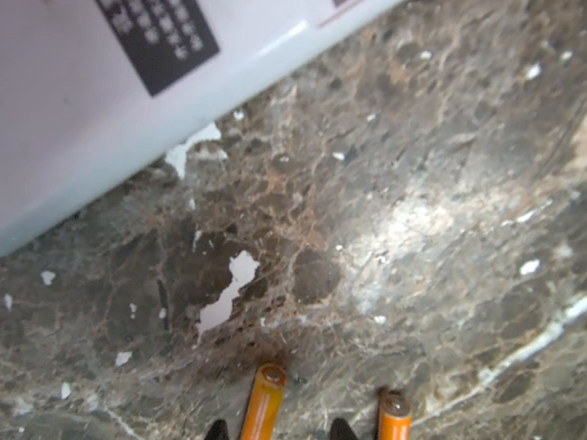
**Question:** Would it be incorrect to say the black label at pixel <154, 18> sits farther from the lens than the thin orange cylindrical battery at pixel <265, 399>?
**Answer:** yes

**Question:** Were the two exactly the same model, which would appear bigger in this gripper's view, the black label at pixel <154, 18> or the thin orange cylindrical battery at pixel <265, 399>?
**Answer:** the black label

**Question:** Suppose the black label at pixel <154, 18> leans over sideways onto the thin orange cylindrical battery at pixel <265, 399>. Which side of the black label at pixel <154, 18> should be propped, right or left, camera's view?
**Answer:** right

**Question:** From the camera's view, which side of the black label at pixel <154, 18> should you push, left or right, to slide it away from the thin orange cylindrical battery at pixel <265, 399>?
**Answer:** right

